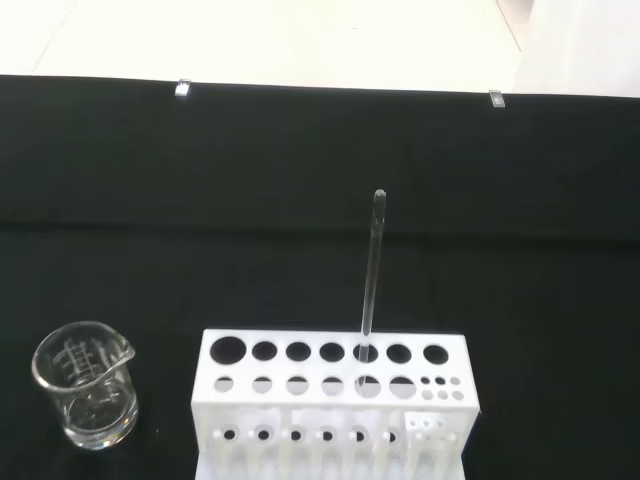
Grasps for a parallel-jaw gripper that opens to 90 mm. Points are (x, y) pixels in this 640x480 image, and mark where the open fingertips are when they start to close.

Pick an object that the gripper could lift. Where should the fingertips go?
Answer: [[31, 397], [140, 350]]

